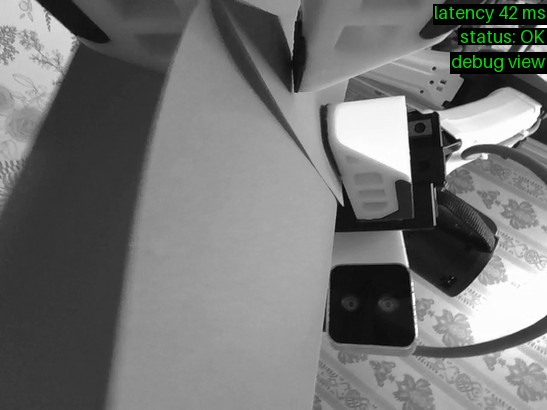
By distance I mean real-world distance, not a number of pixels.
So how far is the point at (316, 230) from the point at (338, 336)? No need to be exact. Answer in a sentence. The direct distance between the point at (316, 230) and the point at (338, 336) works out to 8 centimeters.
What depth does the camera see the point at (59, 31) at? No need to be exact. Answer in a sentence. The camera sees the point at (59, 31) at a depth of 33 centimeters.
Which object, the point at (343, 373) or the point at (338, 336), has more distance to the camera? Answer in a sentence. As for the point at (343, 373) and the point at (338, 336), the farther away is the point at (343, 373).
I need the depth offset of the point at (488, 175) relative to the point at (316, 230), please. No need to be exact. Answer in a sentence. The difference in camera distance, the point at (488, 175) minus the point at (316, 230), is 59 centimeters.
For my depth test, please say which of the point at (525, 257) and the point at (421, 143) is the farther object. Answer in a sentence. Out of the point at (525, 257) and the point at (421, 143), the one further from the camera is the point at (525, 257).
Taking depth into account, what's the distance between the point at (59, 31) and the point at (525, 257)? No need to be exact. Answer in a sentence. The estimated distance from the point at (525, 257) to the point at (59, 31) is 82 centimeters.
